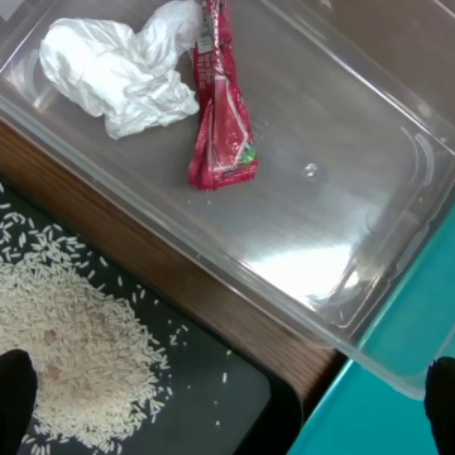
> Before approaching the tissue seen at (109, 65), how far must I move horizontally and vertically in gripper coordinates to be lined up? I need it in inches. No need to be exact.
It's 3 in left and 2 in up in the gripper's frame.
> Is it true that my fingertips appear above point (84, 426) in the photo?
Yes.
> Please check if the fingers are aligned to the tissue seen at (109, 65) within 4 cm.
no
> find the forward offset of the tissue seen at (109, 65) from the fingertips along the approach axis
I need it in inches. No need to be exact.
Estimated 7 in.
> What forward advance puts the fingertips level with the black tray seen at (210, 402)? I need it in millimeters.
Still 124 mm.
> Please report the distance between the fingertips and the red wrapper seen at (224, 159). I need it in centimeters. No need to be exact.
Something like 18 cm.
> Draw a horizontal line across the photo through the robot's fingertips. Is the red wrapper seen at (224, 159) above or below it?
The red wrapper seen at (224, 159) appears above the robot's fingertips in the photo.
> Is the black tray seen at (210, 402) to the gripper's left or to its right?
For the black tray seen at (210, 402), it's left.
